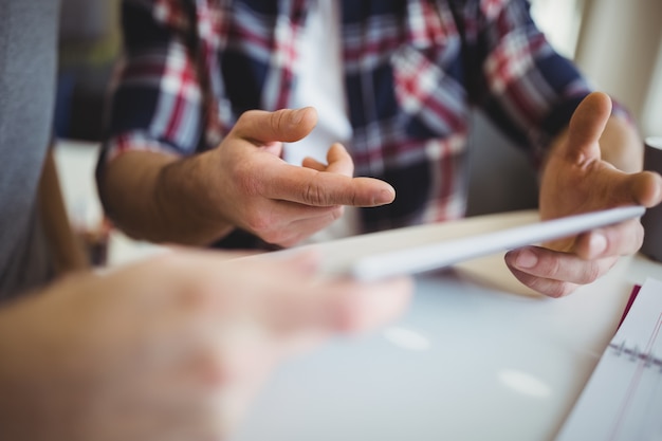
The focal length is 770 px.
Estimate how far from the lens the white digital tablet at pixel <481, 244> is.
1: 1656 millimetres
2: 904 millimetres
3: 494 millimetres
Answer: 3: 494 millimetres
